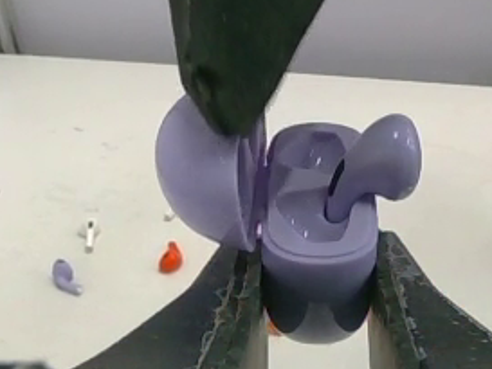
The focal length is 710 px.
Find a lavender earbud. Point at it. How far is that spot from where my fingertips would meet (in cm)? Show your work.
Where the fingertips would meet: at (322, 249), depth ≈ 14.9 cm
Lavender earbud: at (379, 166), depth ≈ 12.5 cm
Forward = object depth - fingertip depth = 12.5 - 14.9 = -2.4 cm
Right of the fingertips ≈ 1.0 cm
Down from the fingertips ≈ -1.8 cm
Total distance = sqrt(forward^2 + right^2 + down^2) = sqrt((-2.4)^2 + 1.0^2 + (-1.8)^2) = 3.2 cm
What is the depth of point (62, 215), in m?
0.595
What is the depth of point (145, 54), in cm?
89.8
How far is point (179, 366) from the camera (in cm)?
7.9
